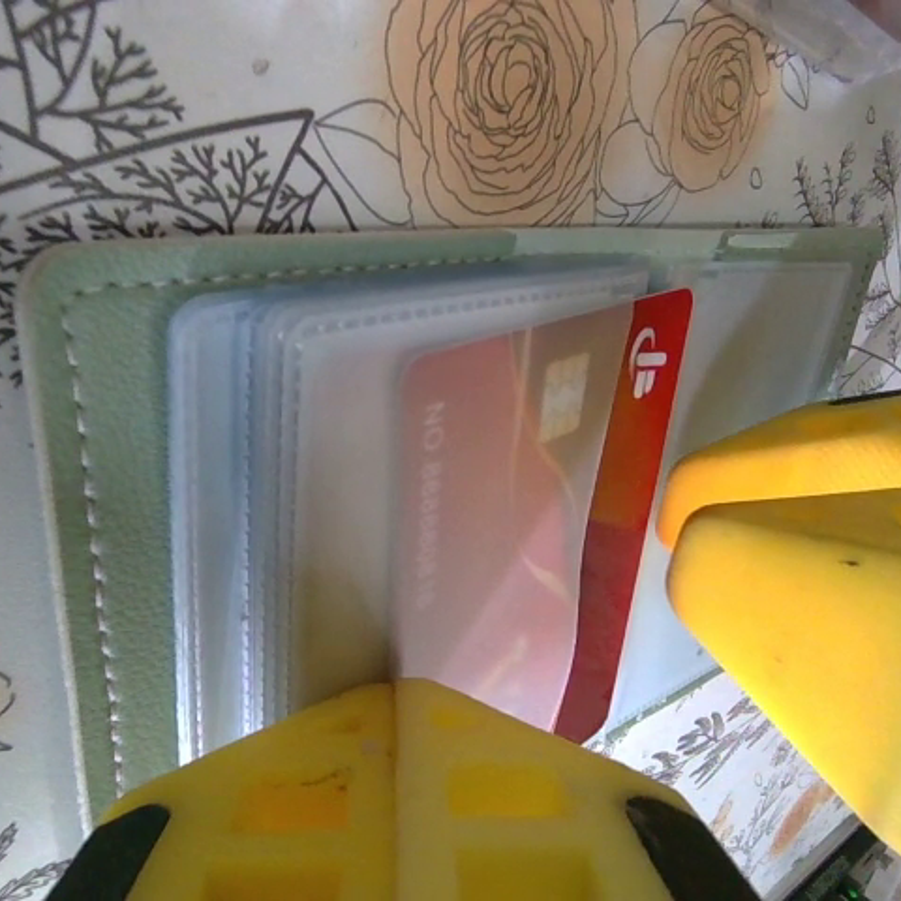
Prompt: Of the two sideways gaps around the red credit card near (639, 472), is the gap to the left border the larger one? Format: JSON
Response: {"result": "yes"}

Prompt: Imagine arms parked at each side of the frame. Which arm, right or left, would need to stretch less to reach the red credit card near (639, 472)? Format: JSON
Response: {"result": "right"}

